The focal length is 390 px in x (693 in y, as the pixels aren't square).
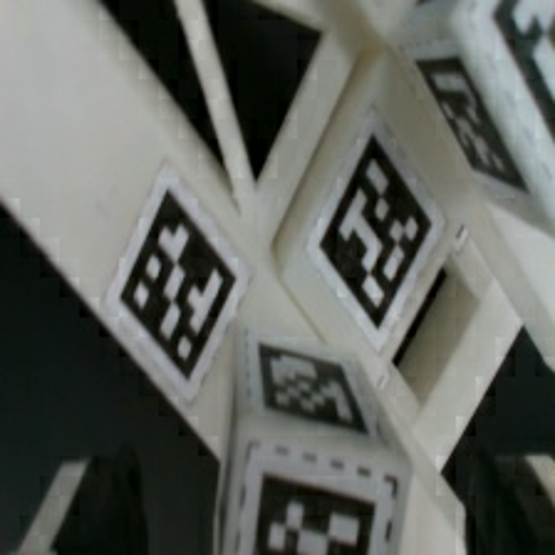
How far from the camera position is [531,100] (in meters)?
0.062

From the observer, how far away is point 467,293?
18.7 cm

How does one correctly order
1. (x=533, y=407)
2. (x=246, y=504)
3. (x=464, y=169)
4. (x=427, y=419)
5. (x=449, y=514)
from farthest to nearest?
(x=533, y=407), (x=427, y=419), (x=449, y=514), (x=464, y=169), (x=246, y=504)

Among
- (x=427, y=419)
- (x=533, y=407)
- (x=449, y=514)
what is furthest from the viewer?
(x=533, y=407)

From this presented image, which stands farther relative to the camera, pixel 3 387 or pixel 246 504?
pixel 3 387

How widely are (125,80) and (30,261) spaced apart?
137mm

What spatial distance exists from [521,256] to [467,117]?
3.4cm

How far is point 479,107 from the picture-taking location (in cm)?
7.0

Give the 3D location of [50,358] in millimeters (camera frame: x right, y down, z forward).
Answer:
(-116, 24, 198)

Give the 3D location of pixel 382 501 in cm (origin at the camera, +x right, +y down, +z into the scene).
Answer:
(1.8, 2.2, 6.8)

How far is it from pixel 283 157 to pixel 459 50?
0.149ft

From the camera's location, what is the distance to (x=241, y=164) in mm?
100

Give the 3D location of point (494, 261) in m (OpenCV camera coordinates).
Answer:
(0.064, -0.002, 0.119)

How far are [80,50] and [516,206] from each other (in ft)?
0.302

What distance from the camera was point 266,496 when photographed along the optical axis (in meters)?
0.066

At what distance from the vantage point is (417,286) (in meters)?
0.098

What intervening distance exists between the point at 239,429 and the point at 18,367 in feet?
0.602

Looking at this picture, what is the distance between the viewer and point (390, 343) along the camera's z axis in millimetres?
100

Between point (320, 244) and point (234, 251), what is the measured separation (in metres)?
0.021

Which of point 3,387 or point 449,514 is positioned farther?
point 3,387

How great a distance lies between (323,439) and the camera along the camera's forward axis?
0.067 metres

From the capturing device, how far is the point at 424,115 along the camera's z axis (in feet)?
0.301
